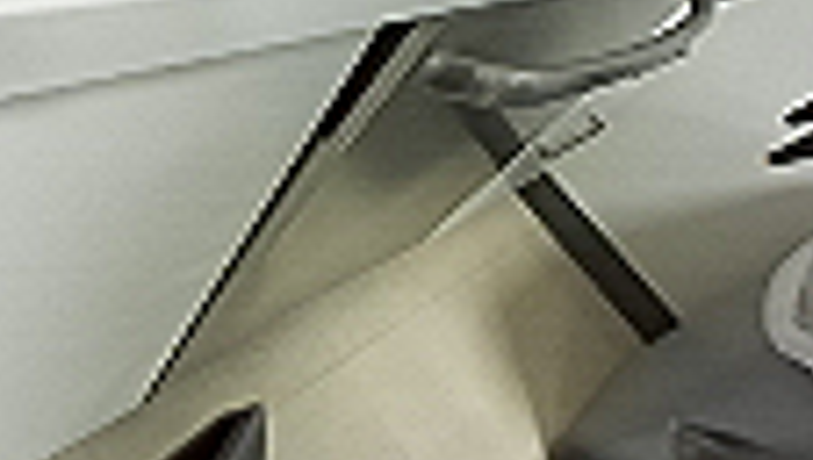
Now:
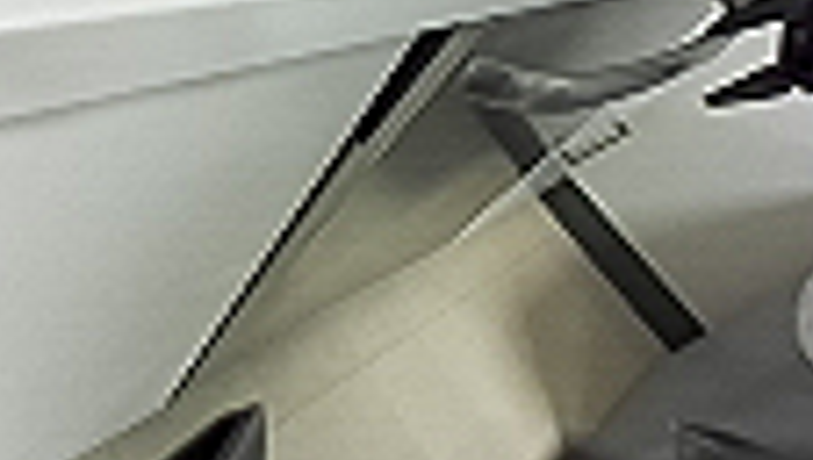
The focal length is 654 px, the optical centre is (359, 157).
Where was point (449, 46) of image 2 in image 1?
[411, 39]
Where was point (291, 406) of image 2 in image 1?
[270, 401]
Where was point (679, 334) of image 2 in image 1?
[655, 326]
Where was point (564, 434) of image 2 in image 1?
[542, 427]
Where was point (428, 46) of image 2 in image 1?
[391, 38]
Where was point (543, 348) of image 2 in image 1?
[521, 341]
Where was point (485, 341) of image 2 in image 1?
[464, 335]
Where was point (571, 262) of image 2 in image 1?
[550, 256]
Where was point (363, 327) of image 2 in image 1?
[342, 322]
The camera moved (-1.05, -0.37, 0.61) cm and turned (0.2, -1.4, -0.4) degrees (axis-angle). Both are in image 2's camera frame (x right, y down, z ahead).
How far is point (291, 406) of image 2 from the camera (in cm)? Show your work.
Match in image 1: (270, 401)
Lens distortion: small
Corrected for the turn = (270, 401) rotated by (-0.2, 1.4, 0.4) degrees = (284, 402)
Parallax in x = 284 - 291 = -7 px, too small to triangulate
Estimated depth ≈ 107.4 cm
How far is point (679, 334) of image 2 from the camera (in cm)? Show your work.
Match in image 1: (655, 326)
Lens distortion: small
Corrected for the turn = (655, 326) rotated by (-0.2, 1.4, 0.4) degrees = (674, 333)
Parallax in x = 674 - 679 = -5 px, too small to triangulate
Estimated depth ≈ 154.3 cm
